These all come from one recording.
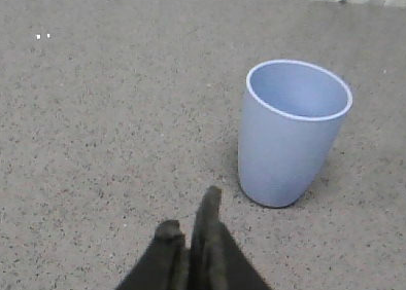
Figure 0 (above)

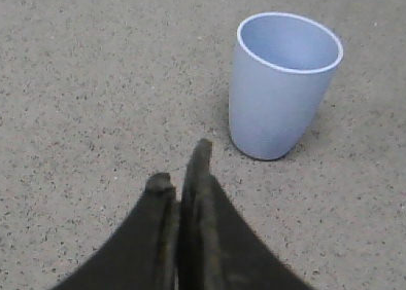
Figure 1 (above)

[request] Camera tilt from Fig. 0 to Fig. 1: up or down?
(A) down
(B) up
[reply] (A)
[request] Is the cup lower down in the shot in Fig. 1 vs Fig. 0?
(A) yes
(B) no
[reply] (B)
